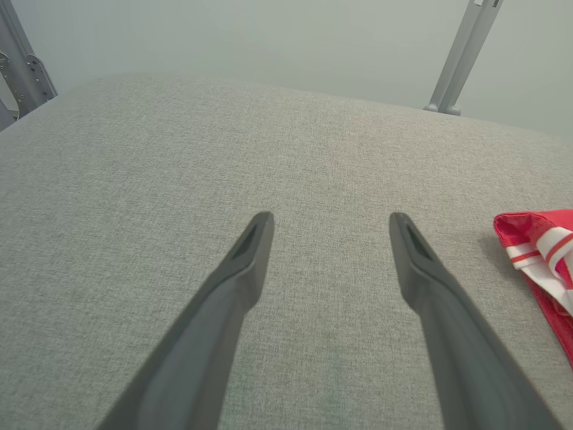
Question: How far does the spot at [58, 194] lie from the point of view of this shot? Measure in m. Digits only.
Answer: 0.231

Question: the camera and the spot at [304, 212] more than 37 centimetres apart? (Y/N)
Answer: N.

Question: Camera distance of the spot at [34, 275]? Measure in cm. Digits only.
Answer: 18.8

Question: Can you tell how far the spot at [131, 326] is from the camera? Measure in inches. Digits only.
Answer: 6.6

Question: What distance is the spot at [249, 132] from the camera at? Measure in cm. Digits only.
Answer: 29.0

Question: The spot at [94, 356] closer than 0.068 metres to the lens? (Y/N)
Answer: N.

